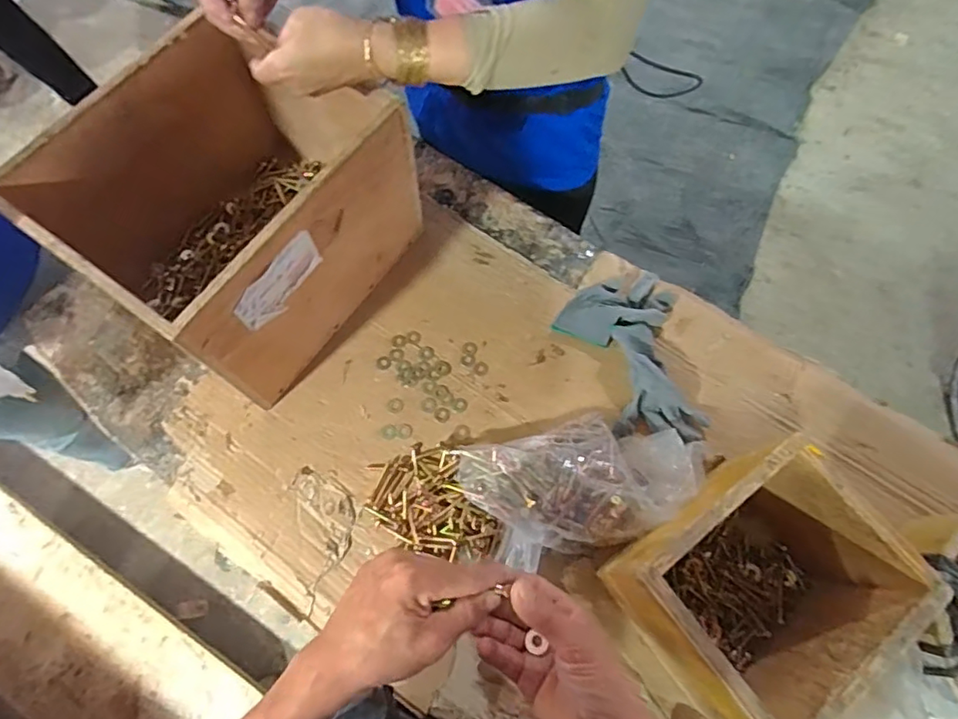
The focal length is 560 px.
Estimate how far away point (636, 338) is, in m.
0.69
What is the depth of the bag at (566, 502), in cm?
63.6
